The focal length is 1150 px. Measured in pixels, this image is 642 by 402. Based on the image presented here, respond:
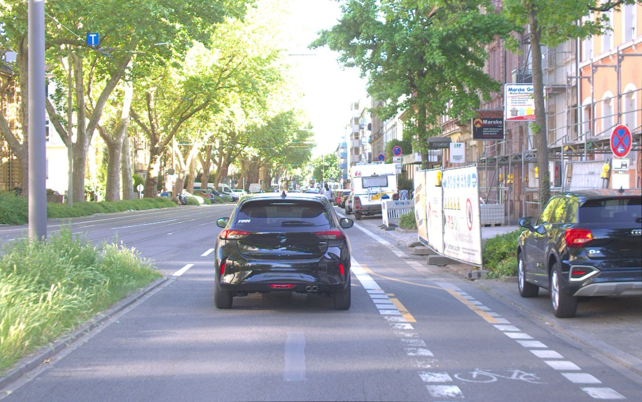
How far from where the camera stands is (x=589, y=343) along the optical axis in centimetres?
1201

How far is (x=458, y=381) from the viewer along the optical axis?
9.26 m

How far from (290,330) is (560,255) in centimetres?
351

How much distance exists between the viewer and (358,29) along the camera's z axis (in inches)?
1543

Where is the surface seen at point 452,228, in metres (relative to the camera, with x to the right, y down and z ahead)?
(2.76, 0.66, 23.67)

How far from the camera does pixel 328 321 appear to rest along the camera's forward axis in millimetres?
13285

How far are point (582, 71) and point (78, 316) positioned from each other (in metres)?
26.6

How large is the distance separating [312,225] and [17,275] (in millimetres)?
3389

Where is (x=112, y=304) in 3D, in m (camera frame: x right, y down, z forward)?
(-2.50, 1.29, 13.86)

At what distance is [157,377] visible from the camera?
30.4 ft

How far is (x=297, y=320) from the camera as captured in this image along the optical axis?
526 inches

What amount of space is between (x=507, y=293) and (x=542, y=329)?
4.28 metres

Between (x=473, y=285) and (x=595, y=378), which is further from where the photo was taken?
(x=473, y=285)

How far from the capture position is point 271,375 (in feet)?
30.8

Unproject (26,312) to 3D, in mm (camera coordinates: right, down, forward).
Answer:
(-2620, 1029, 10279)

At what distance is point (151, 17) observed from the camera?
50.1 metres

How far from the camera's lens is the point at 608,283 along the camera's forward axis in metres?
13.0

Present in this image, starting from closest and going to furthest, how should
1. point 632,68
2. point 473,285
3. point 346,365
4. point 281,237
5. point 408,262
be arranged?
point 346,365 < point 281,237 < point 473,285 < point 408,262 < point 632,68

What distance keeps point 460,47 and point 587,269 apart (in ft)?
84.7

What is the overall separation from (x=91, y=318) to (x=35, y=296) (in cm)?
108

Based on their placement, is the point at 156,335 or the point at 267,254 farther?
the point at 267,254

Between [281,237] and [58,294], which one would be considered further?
[281,237]

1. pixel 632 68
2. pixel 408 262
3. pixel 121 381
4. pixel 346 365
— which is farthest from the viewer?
pixel 632 68
